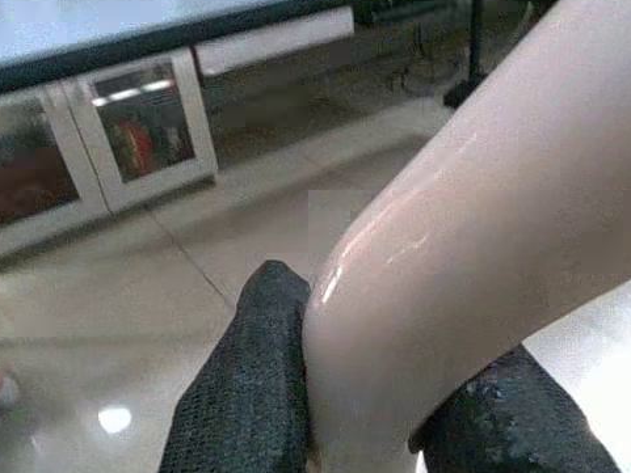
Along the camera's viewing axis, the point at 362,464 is 0.08m out.
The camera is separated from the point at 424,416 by 0.07m.
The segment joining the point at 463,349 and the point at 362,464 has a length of 0.03m.
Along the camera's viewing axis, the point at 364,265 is 0.06m out.
